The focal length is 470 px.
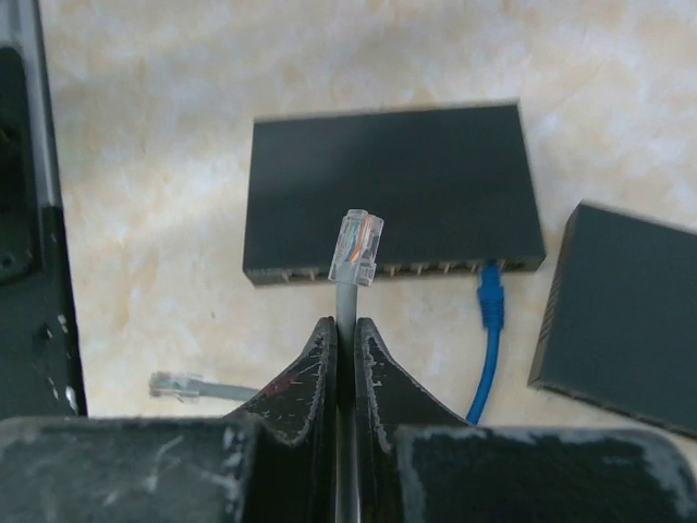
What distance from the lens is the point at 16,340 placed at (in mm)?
274

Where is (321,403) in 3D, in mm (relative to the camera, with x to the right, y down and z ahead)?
(-5, 25, 84)

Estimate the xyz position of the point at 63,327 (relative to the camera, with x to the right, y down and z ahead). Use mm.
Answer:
(-165, 38, 275)

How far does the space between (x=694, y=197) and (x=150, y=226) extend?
12.85 inches

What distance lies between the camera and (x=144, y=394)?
256 millimetres

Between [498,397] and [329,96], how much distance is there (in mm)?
219

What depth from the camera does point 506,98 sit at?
0.306 metres

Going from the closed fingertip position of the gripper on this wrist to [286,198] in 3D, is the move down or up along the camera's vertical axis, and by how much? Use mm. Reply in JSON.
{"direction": "up", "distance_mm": 56}

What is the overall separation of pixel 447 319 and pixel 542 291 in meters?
0.055

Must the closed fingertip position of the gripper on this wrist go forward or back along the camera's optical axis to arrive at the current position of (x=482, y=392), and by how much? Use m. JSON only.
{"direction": "forward", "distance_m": 0.081}

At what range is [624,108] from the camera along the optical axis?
0.294 metres

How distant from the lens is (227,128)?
1.052 feet

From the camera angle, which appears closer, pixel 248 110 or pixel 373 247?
pixel 373 247

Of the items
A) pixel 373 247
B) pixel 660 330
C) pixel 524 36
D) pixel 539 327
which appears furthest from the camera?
pixel 524 36

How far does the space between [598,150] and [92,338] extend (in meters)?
0.321

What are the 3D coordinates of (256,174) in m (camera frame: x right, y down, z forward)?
(-0.053, -0.050, 0.273)

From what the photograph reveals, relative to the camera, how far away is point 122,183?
31.2 centimetres

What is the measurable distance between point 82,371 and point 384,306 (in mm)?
175

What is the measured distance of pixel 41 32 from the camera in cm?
37.8

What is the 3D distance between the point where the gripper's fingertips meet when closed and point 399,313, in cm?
11.3

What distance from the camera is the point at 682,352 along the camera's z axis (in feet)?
0.689

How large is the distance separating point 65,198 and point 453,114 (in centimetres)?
25.3

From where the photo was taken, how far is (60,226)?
0.306 metres

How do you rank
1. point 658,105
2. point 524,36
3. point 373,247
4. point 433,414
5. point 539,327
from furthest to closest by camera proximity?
1. point 524,36
2. point 658,105
3. point 539,327
4. point 373,247
5. point 433,414

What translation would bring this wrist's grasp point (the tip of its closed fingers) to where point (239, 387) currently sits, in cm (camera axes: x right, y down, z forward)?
(-5.9, 4.6, 10.3)

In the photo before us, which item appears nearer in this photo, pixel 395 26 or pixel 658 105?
pixel 658 105

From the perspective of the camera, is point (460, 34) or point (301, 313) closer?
point (301, 313)
